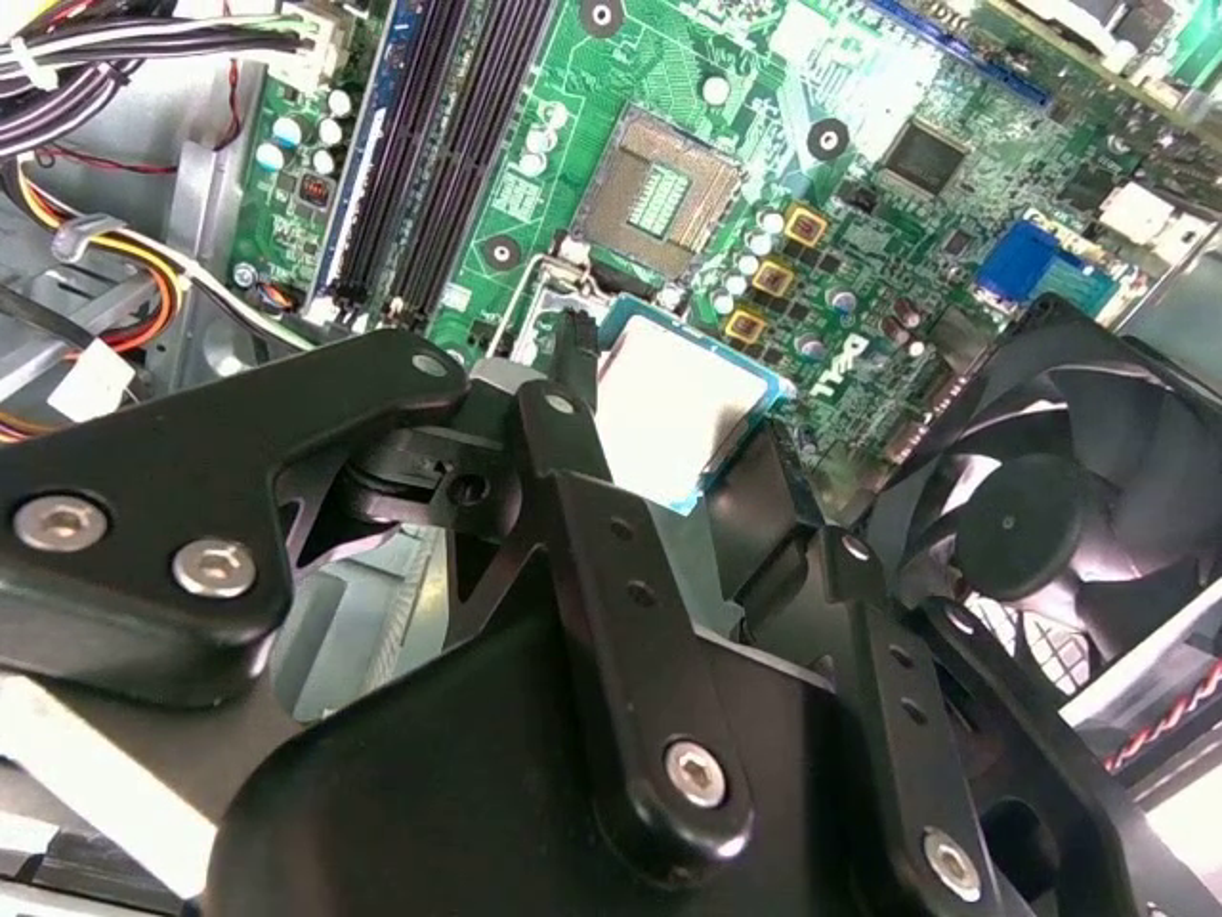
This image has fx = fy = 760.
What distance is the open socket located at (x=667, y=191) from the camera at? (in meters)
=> Around 0.232 m
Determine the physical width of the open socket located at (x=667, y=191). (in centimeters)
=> Around 4.0 cm
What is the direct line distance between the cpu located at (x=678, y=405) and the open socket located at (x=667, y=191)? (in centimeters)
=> Around 11.0 cm
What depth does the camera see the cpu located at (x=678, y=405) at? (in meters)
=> Around 0.149 m
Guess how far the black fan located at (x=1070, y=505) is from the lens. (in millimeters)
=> Around 168 mm
